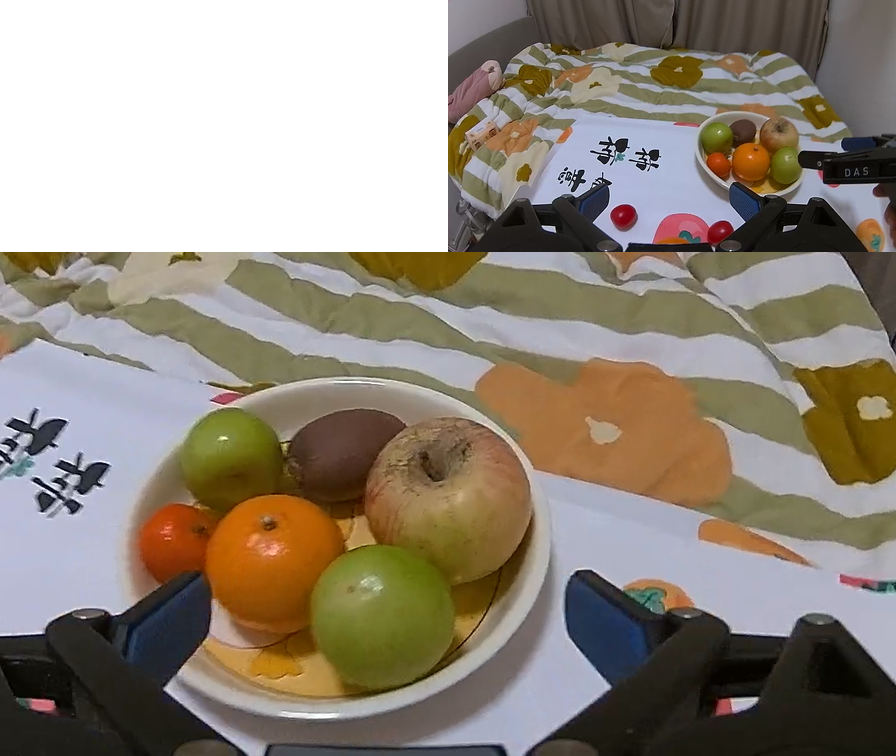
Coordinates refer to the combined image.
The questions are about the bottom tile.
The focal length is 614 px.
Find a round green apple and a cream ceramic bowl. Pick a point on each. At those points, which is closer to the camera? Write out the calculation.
Round green apple: at (382, 617), depth ~ 20.4 cm
Cream ceramic bowl: at (526, 586), depth ~ 23.9 cm
Depths: 20.4 < 23.9
Closer to the camera: round green apple
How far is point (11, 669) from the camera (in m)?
0.07
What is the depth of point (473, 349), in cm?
71.9
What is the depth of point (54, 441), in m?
0.37
